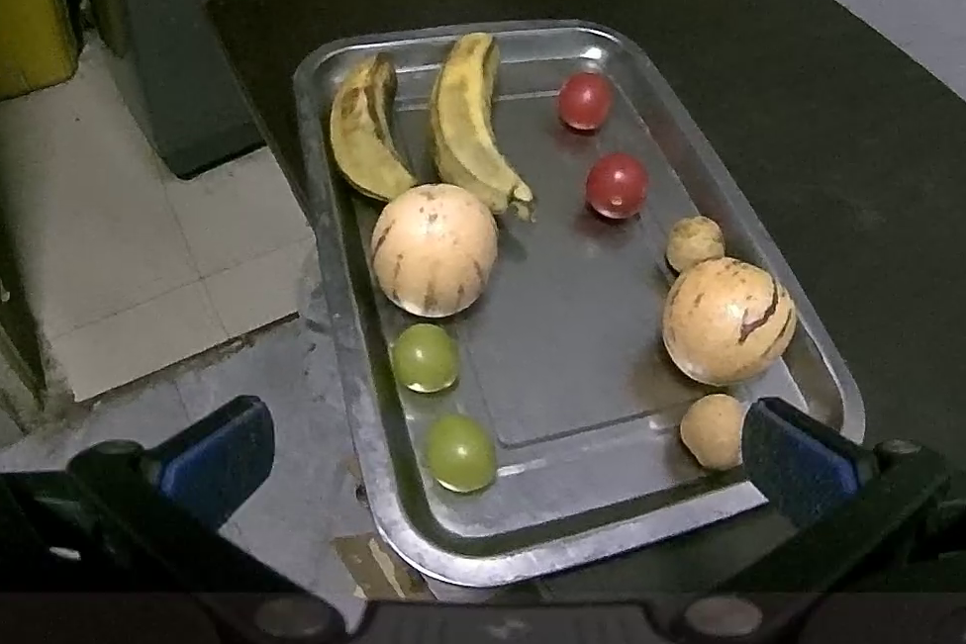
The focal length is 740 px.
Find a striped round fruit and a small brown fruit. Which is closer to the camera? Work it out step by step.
Striped round fruit: at (434, 248), depth ≈ 27.8 cm
Small brown fruit: at (695, 240), depth ≈ 32.2 cm
Depths: 27.8 < 32.2
Closer: striped round fruit
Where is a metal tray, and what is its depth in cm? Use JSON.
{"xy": [819, 332], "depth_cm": 30.7}
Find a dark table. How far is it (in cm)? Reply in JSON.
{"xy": [947, 184], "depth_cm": 42.1}
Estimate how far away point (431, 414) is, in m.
0.276
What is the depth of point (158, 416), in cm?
100.6
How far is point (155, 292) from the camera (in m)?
1.142
